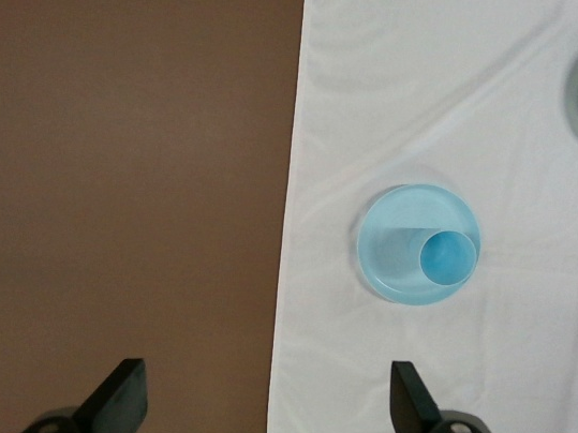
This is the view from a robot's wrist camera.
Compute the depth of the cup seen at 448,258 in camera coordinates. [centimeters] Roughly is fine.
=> 58 cm
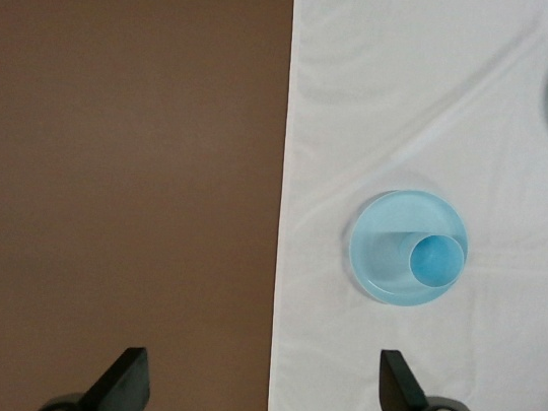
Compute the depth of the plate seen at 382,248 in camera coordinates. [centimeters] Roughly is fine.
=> 62 cm
